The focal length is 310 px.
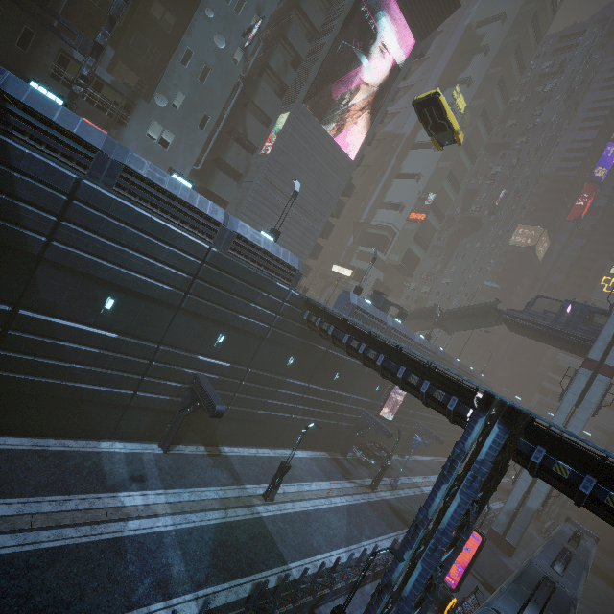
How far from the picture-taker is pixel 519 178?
61.1 m

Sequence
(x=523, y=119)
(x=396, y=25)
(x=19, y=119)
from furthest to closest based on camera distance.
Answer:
(x=523, y=119) > (x=396, y=25) > (x=19, y=119)

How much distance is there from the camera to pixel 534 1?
51.8 m

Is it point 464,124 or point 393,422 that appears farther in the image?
point 464,124

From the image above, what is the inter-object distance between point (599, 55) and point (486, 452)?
96.0 meters

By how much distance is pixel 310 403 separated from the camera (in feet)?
82.7

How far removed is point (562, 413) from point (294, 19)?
43.9 metres

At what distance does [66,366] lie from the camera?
14273mm

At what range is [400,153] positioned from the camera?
56.8 m

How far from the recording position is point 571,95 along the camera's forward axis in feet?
203

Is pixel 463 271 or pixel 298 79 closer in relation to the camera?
pixel 298 79

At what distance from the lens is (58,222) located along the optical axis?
12.7 meters

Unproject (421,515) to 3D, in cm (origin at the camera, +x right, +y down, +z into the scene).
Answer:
(455, 829, 1220)

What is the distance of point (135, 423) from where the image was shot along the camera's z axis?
17.3 metres

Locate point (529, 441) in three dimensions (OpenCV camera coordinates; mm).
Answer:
(8178, 4963, 11305)

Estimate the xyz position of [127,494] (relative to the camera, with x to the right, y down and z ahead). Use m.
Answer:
(-8.33, 8.69, 14.22)

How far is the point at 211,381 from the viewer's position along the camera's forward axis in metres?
19.0

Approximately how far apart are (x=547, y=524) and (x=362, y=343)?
4380cm

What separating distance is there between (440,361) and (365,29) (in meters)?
50.3

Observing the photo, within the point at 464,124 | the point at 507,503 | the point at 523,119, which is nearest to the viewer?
the point at 507,503

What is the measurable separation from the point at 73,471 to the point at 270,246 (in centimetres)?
1497

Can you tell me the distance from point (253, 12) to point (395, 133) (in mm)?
42055

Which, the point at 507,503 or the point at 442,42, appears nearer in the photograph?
the point at 507,503
